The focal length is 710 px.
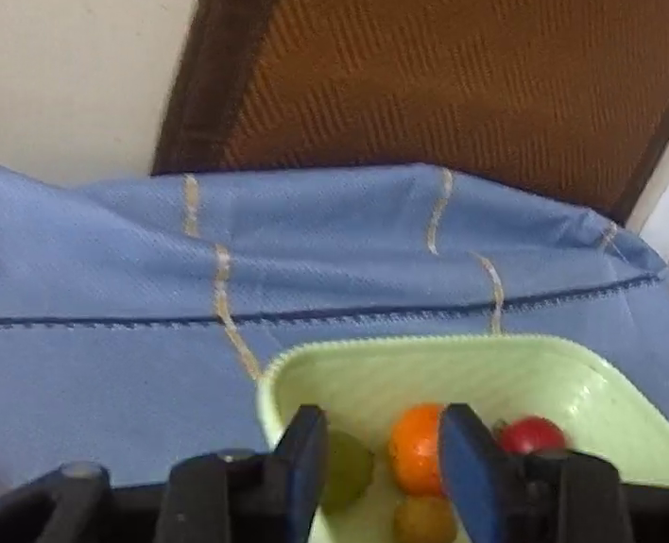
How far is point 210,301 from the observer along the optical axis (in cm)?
32.6

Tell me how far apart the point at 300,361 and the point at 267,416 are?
33mm

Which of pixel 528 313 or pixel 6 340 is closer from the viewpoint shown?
pixel 6 340

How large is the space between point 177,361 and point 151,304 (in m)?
0.036

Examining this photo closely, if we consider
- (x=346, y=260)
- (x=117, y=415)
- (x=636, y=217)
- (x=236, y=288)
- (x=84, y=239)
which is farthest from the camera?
(x=636, y=217)

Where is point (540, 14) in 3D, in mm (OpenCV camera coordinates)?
(116, -148, 373)

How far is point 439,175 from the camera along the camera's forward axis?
41.2 centimetres

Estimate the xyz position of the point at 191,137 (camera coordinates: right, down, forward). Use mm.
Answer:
(-73, -67, 348)

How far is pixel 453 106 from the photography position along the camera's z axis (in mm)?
392

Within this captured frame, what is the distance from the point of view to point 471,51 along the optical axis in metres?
0.373

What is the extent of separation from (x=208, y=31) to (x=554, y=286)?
247 millimetres

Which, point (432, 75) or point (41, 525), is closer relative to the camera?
point (41, 525)

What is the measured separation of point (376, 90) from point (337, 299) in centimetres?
11.3

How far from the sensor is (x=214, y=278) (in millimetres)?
325

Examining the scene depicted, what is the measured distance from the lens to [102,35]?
0.312 m

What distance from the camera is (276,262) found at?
1.098ft

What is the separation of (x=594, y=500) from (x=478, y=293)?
300mm

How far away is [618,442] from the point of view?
0.279m

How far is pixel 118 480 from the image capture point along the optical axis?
22.8 centimetres

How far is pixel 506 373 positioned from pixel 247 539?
0.207 m

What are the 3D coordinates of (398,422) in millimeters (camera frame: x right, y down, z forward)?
(23, 56, 258)

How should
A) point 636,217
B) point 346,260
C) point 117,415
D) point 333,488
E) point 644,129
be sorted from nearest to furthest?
point 333,488 → point 117,415 → point 346,260 → point 644,129 → point 636,217
